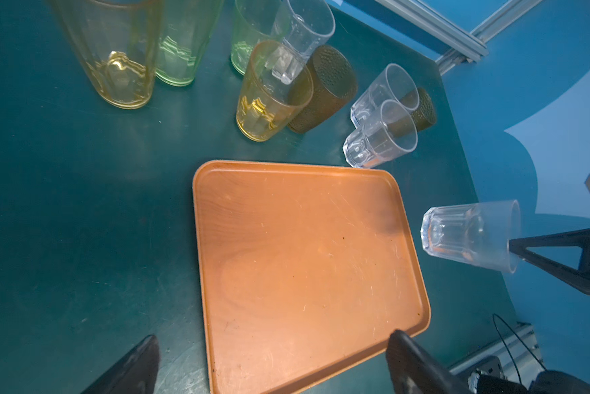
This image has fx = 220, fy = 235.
How far should you strafe to line up with the orange tray at (x=312, y=280)? Tell me briefly. Answer: Approximately 5.7cm to the right.
How far should you strafe to line up with the amber tumbler at (x=330, y=67)? Tell me briefly. Answer: Approximately 7.8cm to the right.
How far must you still advance to be level with the orange tray at (x=312, y=280)? Tell me briefly. Answer: 17.8cm ahead.
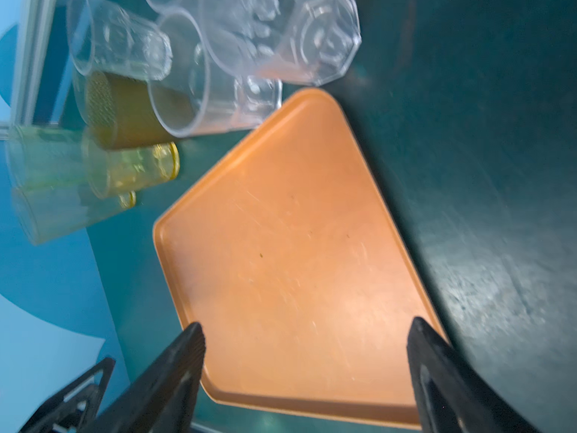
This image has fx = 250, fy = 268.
How far should you strafe to line up with the orange tray at (x=288, y=268)? Tell me briefly. Answer: Approximately 1.0cm to the left.
How far must you still advance to be level with the orange tray at (x=288, y=268)? Tell me briefly. Answer: 14.1cm ahead.
